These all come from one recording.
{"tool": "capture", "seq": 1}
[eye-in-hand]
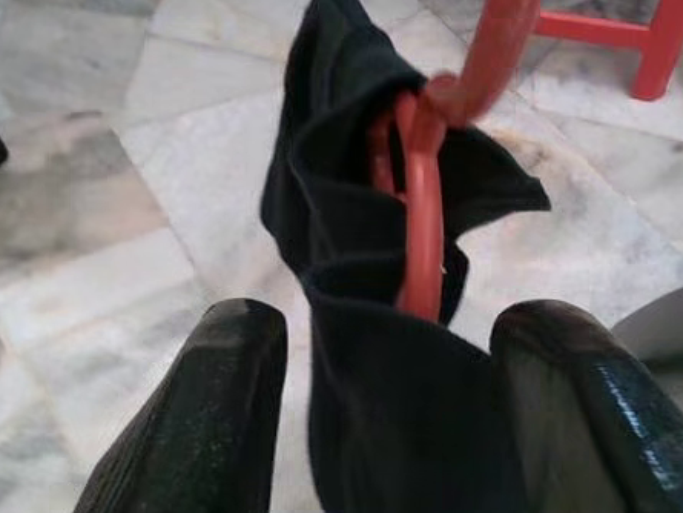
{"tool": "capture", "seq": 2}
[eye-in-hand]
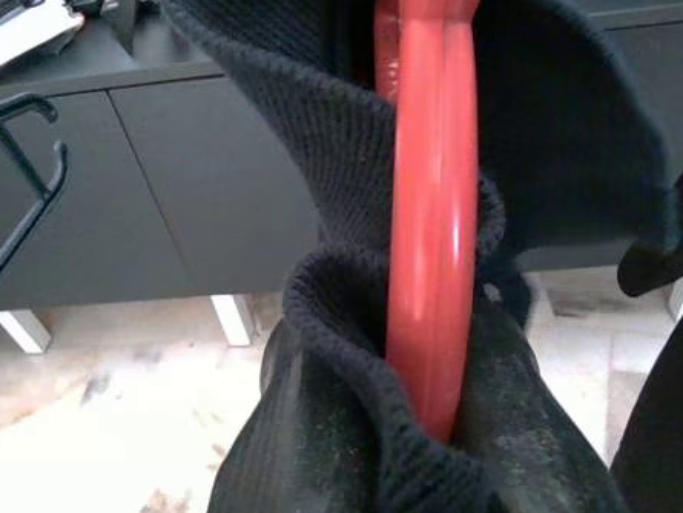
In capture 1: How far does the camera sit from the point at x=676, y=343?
Looking through the camera, the point at x=676, y=343 is about 34 cm away.

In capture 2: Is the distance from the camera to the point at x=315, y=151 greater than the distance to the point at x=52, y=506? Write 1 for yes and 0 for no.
0

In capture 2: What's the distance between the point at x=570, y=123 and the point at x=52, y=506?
A straight line from the point at x=570, y=123 to the point at x=52, y=506 would be 97 cm long.

